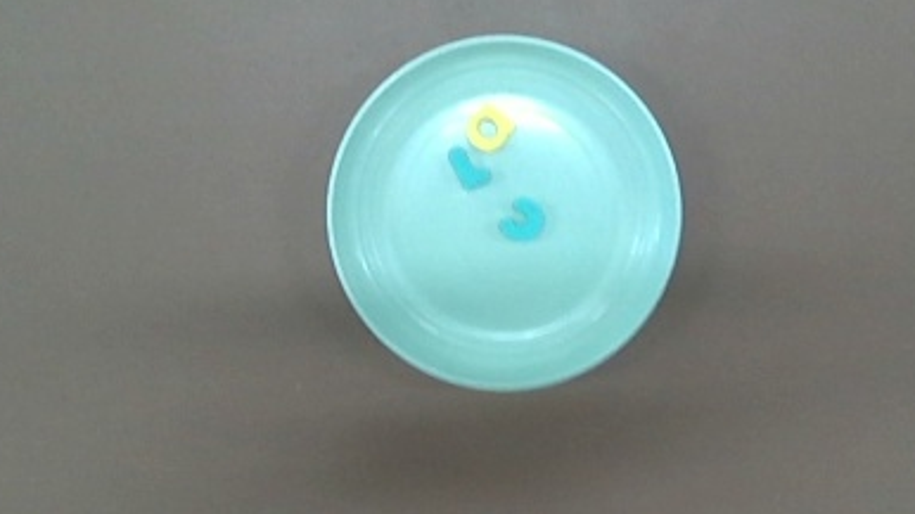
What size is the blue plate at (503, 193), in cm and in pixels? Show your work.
Real size ≈ 19.8 cm
Edges: (504, 36), (504, 389)
Size in pixels = 389 - 36 = 353 px
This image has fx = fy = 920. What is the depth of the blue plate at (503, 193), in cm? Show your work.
Distance = focal length × real size / size in pixels = 920 × 19.8 / 353 = 51.6 cm
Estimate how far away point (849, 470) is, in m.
0.569
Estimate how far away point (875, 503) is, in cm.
57.3
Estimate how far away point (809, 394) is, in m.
0.559
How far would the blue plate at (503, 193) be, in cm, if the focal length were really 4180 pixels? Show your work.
Distance = focal length × real size / size in pixels = 4180 × 19.8 / 353 = 234.5 cm
